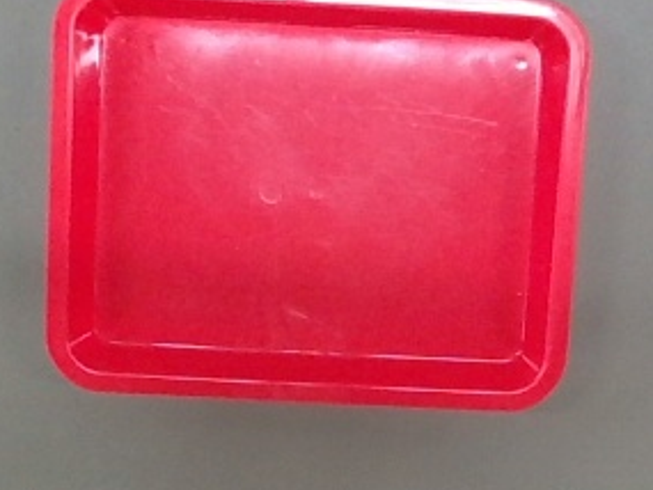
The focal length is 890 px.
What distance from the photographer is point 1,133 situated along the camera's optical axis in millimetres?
585

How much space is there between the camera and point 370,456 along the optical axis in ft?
2.02

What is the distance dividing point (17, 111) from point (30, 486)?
255 millimetres

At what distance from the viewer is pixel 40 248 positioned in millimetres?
596

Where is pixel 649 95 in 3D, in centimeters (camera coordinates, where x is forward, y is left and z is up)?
(57.5, -21.4, 10.0)

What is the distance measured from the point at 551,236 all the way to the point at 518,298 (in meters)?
0.05

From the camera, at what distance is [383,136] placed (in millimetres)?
580

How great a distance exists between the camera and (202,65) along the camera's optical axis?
1.885 feet

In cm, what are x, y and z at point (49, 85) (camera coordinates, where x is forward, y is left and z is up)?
(57.9, 18.0, 10.5)

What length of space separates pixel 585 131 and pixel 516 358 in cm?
15.8

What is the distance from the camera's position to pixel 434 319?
599mm

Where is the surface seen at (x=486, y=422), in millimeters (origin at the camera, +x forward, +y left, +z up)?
(611, -110, -120)

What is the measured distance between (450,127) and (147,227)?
21.0 centimetres

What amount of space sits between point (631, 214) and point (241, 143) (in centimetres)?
26.4

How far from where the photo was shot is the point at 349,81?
1.887 feet

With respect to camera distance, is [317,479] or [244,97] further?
[317,479]

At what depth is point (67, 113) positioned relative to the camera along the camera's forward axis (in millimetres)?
553

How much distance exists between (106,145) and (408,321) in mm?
231

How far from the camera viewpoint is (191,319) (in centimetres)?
60.1

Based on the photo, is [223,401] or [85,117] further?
[223,401]

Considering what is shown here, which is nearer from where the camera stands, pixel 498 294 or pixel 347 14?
pixel 347 14
